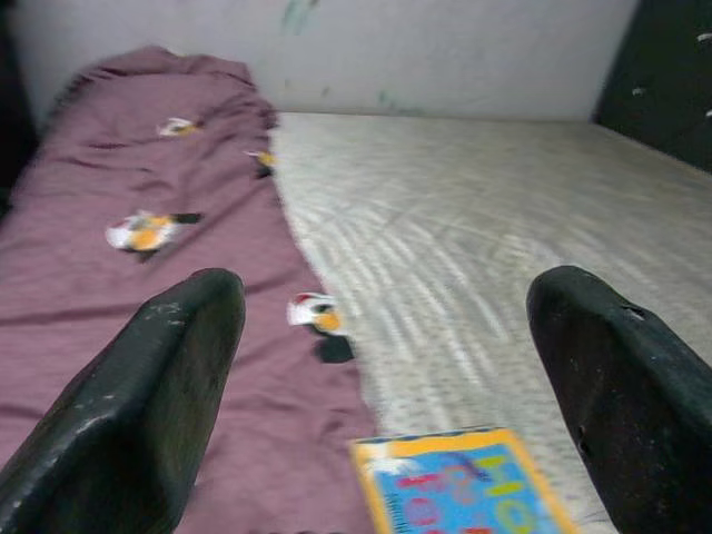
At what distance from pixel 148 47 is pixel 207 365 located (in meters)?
1.299

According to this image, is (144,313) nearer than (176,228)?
Yes

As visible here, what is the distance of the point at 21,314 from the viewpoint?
499 mm

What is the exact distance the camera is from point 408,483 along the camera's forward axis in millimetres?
371

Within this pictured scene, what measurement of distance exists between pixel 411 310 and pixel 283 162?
528 millimetres

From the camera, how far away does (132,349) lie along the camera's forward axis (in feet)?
0.214

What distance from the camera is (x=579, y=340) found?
8.0 cm

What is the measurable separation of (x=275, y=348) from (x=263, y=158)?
1.689 feet

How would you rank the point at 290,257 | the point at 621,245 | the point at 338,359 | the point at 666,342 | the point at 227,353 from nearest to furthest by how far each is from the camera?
the point at 666,342, the point at 227,353, the point at 338,359, the point at 290,257, the point at 621,245

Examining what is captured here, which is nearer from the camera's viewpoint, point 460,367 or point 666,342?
point 666,342

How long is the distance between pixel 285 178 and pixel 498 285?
1.569 feet

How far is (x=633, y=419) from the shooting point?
6.6cm

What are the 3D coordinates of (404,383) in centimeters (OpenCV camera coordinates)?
(5.1, 12.9, 50.3)

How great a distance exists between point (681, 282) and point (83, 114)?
1.172 m

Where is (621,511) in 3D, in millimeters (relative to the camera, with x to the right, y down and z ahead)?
(40, 37, 69)

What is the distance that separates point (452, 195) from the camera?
3.108 feet

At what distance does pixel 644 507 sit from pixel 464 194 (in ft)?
3.062

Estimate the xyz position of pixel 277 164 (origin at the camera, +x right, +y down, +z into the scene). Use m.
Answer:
(-0.174, -0.221, 0.978)

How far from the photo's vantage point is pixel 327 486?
1.149 ft

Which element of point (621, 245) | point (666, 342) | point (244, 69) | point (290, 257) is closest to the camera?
point (666, 342)

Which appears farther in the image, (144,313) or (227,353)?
(227,353)

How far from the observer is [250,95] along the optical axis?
114.3 centimetres

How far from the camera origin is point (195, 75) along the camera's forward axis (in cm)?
113.8
